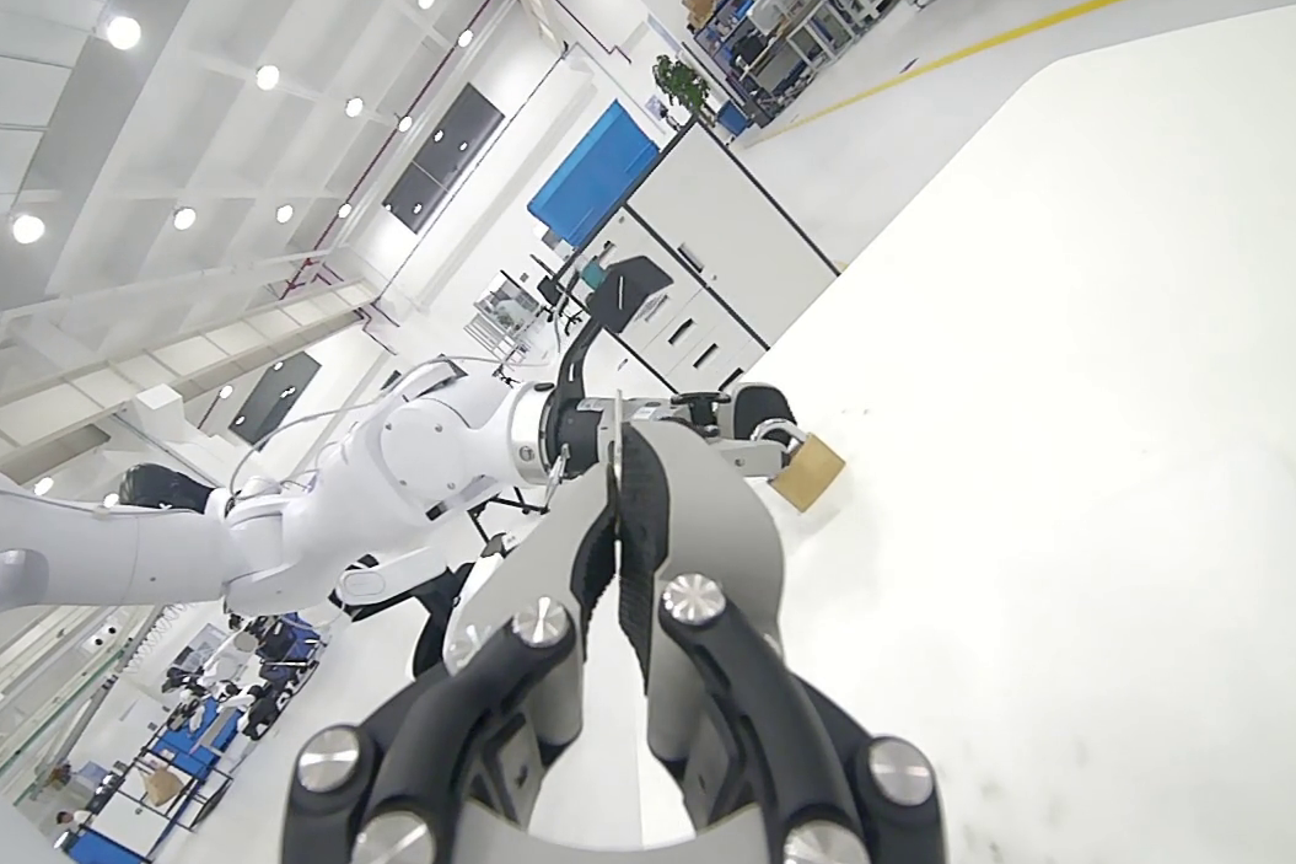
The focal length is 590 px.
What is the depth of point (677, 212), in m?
2.041
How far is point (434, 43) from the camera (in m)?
5.760
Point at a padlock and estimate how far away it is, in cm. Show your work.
Location: (810, 473)
Opposite edges: (786, 501), (830, 447)
Span in the image = √((830 − 786)² + (501 − 447)²) = 70 px
Real span ≈ 4.5 cm
Depth = focal length × real span / span in the image = 590 × 4.5 / 70 = 37.9 cm
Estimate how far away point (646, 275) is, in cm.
38.4
